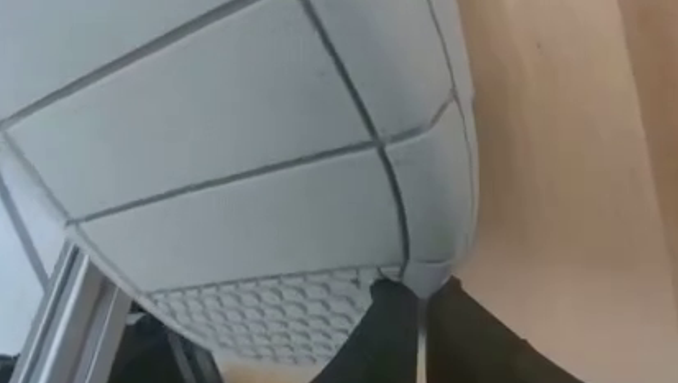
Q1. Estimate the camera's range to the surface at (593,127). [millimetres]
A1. I'd estimate 103mm.

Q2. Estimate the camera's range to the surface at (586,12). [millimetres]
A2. I'd estimate 98mm.

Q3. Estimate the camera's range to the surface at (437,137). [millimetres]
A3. I'd estimate 98mm.

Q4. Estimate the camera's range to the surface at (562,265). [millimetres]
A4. I'd estimate 116mm.

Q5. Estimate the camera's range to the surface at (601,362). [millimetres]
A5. I'd estimate 119mm.

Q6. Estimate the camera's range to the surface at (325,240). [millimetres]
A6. I'd estimate 116mm.

